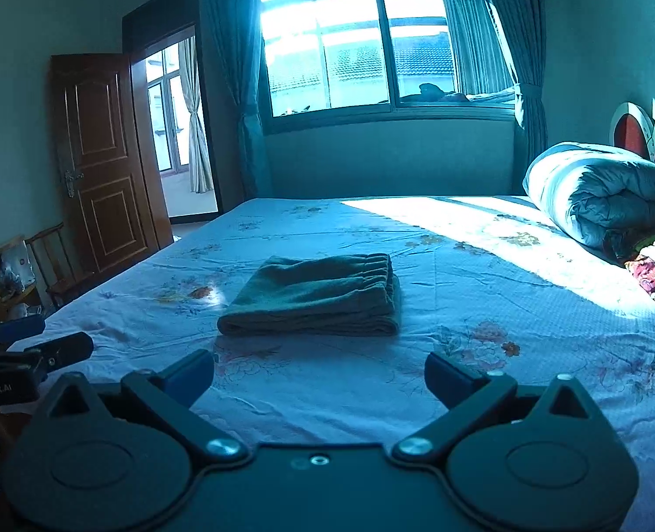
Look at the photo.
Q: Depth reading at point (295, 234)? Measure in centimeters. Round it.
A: 105 centimeters
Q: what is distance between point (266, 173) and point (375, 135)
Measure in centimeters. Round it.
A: 71 centimeters
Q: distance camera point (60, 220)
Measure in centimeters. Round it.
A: 165 centimeters
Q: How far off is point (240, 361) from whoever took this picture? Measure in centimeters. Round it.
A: 45 centimeters
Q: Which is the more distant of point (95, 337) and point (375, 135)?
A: Point (375, 135)
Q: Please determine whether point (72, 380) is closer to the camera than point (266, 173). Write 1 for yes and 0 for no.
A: 1
